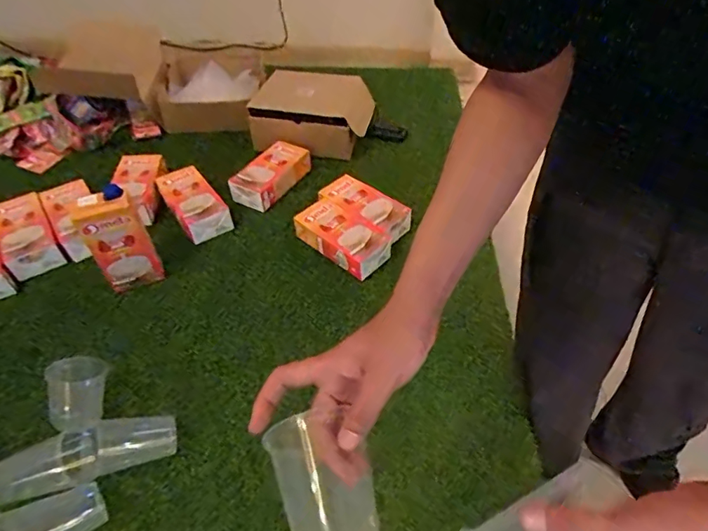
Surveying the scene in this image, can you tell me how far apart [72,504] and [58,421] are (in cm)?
12.6

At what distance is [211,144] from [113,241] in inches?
19.85

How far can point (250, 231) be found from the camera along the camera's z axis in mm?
1080

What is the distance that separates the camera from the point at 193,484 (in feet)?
2.361

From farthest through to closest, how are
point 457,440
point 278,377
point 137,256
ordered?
point 137,256 > point 457,440 > point 278,377

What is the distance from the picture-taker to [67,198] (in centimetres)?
103.6

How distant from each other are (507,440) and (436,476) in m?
0.127

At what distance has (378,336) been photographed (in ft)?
1.228

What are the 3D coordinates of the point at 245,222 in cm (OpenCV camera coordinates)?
(-24.0, -9.6, 109.6)

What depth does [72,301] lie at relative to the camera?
965 mm

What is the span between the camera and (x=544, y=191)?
0.591 meters

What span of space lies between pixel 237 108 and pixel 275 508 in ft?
3.409

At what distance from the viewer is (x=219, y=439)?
0.771 m

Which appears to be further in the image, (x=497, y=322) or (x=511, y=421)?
(x=497, y=322)

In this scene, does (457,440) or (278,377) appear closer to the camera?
(278,377)

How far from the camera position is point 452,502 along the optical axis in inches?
27.51

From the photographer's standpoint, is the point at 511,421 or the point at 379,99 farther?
the point at 379,99

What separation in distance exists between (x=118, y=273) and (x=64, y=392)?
229 millimetres

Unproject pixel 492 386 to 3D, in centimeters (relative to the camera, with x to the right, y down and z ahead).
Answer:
(23.3, 20.4, 80.2)

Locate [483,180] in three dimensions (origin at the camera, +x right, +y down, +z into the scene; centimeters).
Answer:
(11.5, -7.5, 42.3)

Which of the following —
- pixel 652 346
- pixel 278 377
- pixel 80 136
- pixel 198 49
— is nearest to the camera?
pixel 278 377

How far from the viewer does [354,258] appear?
36.68 inches

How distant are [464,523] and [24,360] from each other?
2.583 ft
